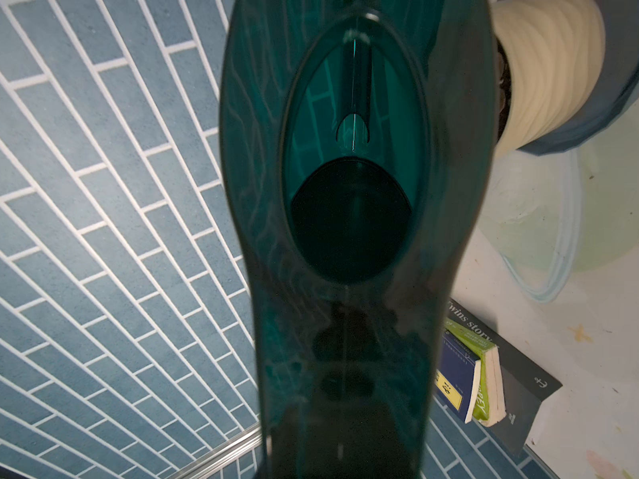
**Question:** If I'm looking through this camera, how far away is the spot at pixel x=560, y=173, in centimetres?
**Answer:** Depth: 25.3 cm.

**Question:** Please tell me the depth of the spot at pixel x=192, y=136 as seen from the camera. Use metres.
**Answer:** Estimated at 0.391 m.

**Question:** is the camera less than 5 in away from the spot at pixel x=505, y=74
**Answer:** No

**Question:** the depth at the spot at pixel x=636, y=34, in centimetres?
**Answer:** 17.7 cm or so.

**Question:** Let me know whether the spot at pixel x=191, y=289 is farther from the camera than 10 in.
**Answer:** Yes

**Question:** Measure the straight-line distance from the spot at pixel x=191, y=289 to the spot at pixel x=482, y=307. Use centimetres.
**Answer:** It's about 49.7 cm.

